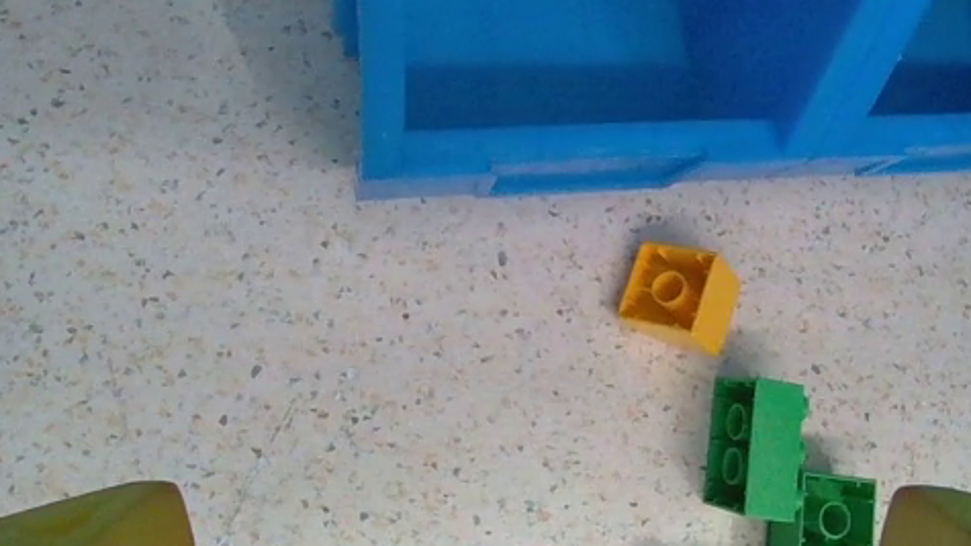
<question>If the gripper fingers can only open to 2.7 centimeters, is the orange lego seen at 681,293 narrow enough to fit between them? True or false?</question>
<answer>False.</answer>
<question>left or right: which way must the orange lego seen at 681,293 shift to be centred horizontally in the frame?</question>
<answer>Left.</answer>
